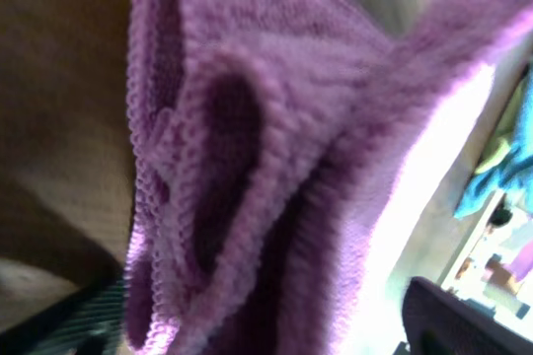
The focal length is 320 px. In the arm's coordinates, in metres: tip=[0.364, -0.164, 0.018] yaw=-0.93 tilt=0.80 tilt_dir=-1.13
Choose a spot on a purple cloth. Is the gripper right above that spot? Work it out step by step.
Purple cloth: at (296, 111)
Spot straight below the gripper: (194, 236)
Error right in the picture ≈ 0.011 m
Error up in the picture ≈ 0.053 m
Picture right, in the arm's axes = (cos(yaw), sin(yaw)) = (cos(-0.93), sin(-0.93)) = (0.598, -0.802)
Picture up, in the arm's axes = (-sin(yaw), cos(yaw)) = (0.802, 0.598)
Move = error right * picture right + error up * picture up = 0.011 * (0.598, -0.802) + 0.053 * (0.802, 0.598) = (0.049, 0.023) m
New position = tip + move = (0.364, -0.164) + (0.049, 0.023) = (0.413, -0.141) m
Distance to move = sqrt(0.049^2 + 0.023^2) = 0.054 m
Lined up (within 0.02 m)? 0.054 >= 0.02, so no
